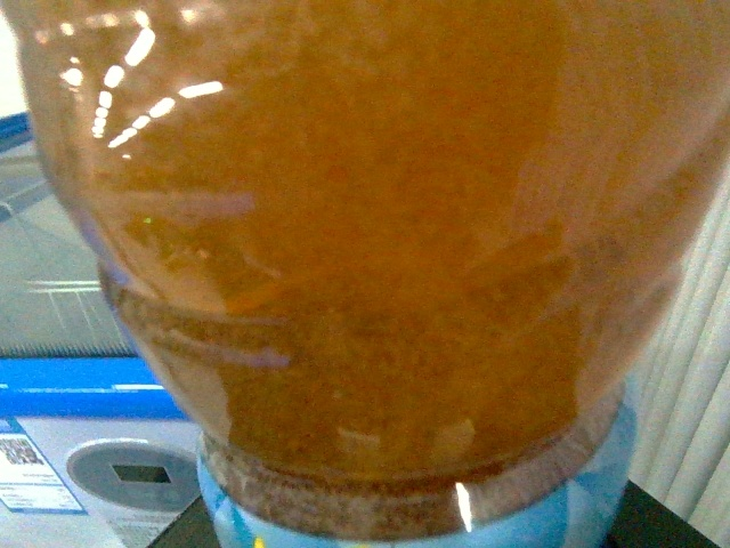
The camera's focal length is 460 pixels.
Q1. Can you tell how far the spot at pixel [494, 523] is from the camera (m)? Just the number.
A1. 0.074

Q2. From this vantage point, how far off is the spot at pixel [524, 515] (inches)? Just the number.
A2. 2.9

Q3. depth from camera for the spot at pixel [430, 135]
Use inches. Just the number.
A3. 5.8

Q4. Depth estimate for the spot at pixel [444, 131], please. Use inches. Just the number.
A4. 5.9

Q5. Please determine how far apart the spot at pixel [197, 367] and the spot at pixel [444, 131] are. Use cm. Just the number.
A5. 10.9

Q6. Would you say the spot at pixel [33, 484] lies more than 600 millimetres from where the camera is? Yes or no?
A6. No.

